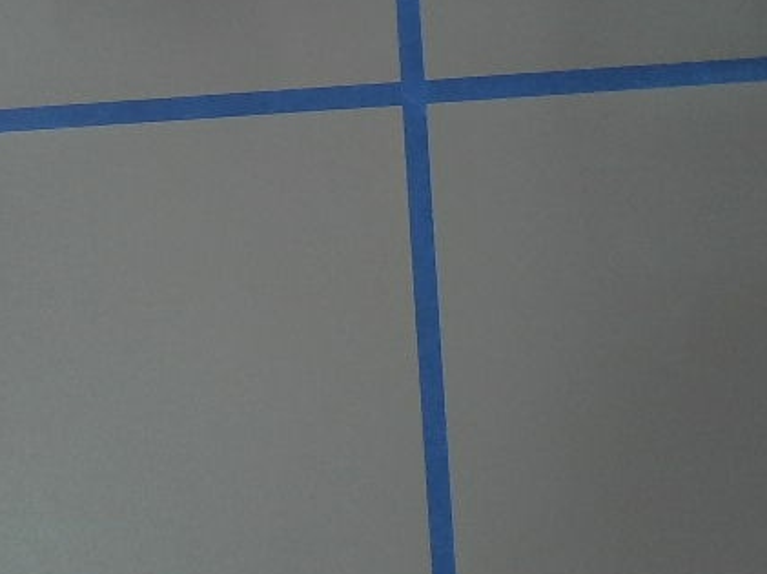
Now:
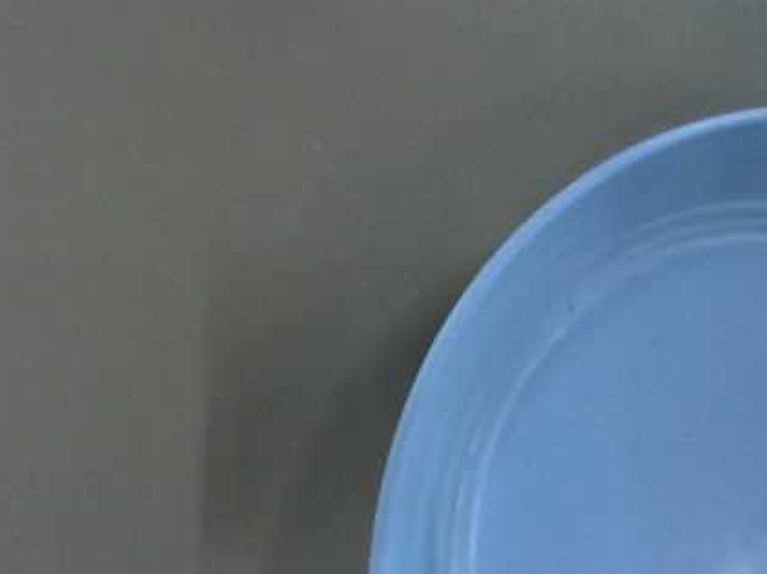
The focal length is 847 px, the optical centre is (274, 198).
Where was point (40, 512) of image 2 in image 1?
[665, 402]
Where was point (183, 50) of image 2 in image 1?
[724, 151]
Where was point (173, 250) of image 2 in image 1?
[726, 264]
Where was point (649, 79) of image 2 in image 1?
out of view
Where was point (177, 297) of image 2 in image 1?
[729, 290]
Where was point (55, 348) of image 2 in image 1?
[666, 319]
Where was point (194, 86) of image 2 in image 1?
[731, 172]
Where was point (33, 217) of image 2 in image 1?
[648, 250]
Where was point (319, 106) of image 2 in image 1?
out of view
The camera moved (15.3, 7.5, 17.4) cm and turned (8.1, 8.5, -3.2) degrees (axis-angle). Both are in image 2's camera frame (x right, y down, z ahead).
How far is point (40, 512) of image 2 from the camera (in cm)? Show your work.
Match in image 1: (665, 402)
Lens distortion: small
Without the rotation = (665, 402) rotated by (-8.1, -8.5, 3.2) degrees = (520, 537)
Disparity in x = 520 - 40 = 480 px
Pixels from centre = 520 - 274 = 246 px
Depth = (focal length * move right - pixels from centre * move ahead) / disparity = (847 * 15.3 - 246 * 17.4) / 480 = (12959.1 - 4280.4) / 480 = 8678.7 / 480 = 18.1 cm
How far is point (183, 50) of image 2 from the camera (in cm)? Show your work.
Match in image 1: (724, 151)
Lens distortion: small
Without the rotation = (724, 151) rotated by (-8.1, -8.5, 3.2) degrees = (573, 291)
Disparity in x = 573 - 183 = 390 px
Pixels from centre = 573 - 274 = 299 px
Depth = (focal length * move right - pixels from centre * move ahead) / disparity = (847 * 15.3 - 299 * 17.4) / 390 = (12959.1 - 5202.6) / 390 = 7756.5 / 390 = 19.9 cm
